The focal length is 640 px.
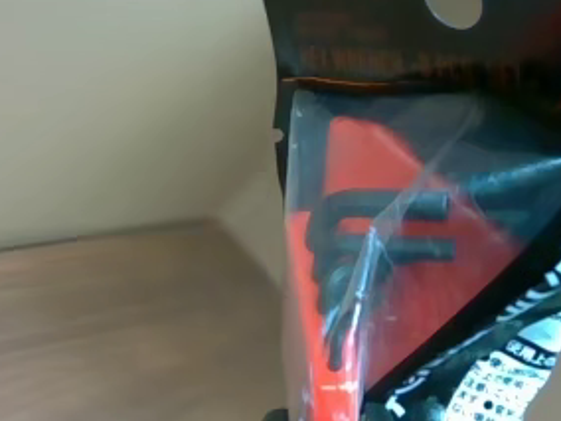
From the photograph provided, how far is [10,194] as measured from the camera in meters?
0.629

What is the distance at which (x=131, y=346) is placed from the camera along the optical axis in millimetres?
703

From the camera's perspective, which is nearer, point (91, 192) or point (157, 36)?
point (157, 36)

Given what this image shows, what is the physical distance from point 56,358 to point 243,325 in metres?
0.308

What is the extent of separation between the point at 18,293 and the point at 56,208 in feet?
0.333

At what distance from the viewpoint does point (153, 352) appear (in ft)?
2.359

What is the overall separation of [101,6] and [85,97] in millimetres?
103

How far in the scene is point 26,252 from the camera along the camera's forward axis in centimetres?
70.3

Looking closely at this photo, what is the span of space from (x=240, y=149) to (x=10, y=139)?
0.401 metres

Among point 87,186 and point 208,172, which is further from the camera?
point 208,172

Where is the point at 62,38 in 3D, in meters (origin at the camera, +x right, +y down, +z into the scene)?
(-0.168, -0.133, 0.510)

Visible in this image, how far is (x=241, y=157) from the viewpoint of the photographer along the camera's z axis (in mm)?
952

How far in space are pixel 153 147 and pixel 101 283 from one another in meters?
0.166

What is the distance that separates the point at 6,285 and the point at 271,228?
49.3cm

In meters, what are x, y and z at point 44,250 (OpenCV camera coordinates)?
(-0.258, 0.043, 0.725)

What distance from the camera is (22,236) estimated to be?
0.706m

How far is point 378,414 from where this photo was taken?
87mm

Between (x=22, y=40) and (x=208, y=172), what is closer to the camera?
(x=22, y=40)

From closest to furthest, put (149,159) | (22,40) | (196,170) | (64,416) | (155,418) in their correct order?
(22,40)
(64,416)
(155,418)
(149,159)
(196,170)

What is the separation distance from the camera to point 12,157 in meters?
0.588

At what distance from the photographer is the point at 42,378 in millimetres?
595

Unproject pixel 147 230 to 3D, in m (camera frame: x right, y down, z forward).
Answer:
(-0.181, 0.027, 0.897)

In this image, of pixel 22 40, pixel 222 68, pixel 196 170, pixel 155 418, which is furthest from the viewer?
pixel 196 170
